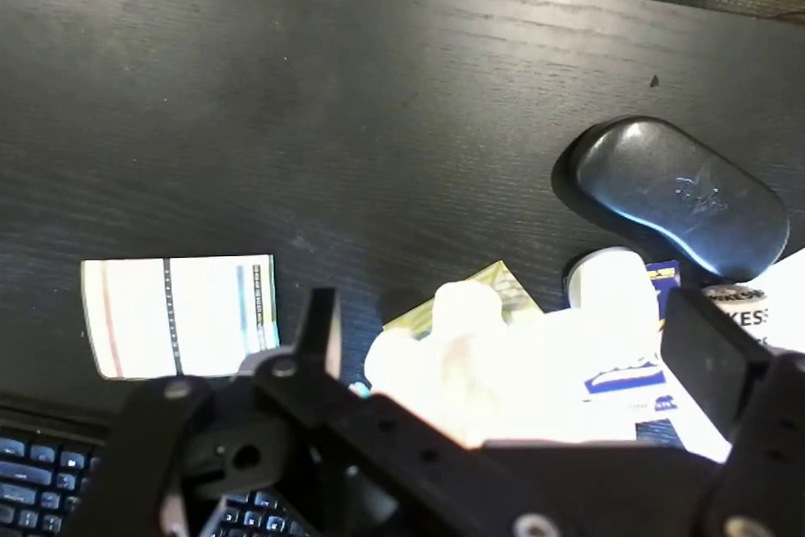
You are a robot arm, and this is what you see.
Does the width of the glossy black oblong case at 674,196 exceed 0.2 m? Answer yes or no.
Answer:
no
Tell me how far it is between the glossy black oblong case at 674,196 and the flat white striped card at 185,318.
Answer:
about 0.380 m
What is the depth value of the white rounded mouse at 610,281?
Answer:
about 0.457 m
